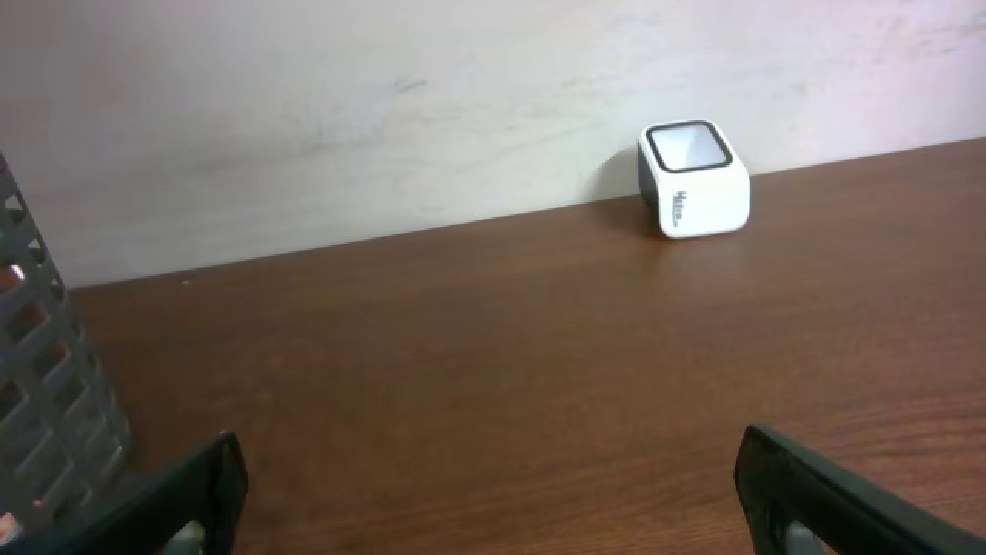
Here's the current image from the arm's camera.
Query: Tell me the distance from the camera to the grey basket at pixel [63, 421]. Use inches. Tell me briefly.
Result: Depth: 10.1in.
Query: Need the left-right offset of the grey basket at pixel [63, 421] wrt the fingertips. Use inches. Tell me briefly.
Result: Looks like 8.8in to the left.
